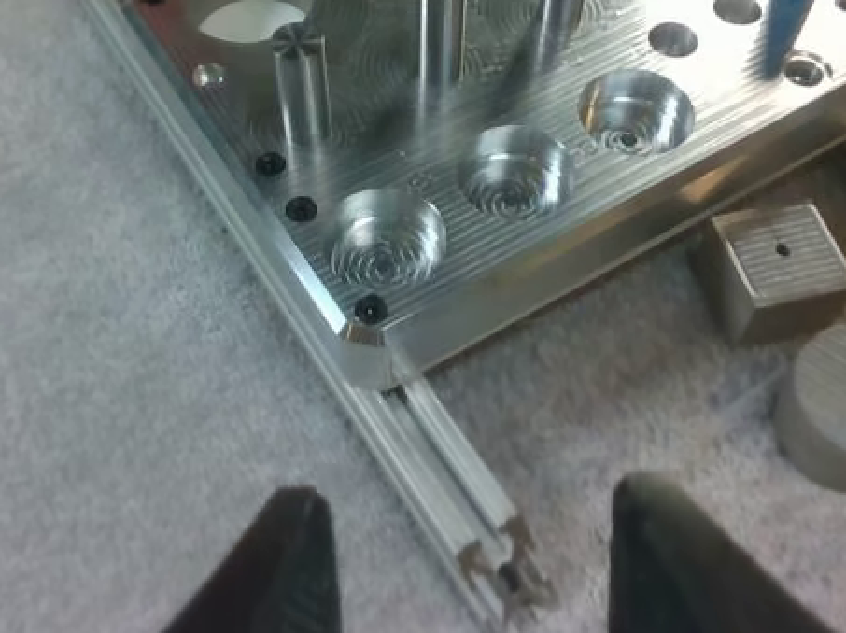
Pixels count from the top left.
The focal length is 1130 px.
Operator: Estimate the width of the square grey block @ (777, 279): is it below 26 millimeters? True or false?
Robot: False
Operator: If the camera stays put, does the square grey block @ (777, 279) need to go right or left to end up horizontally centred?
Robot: Left
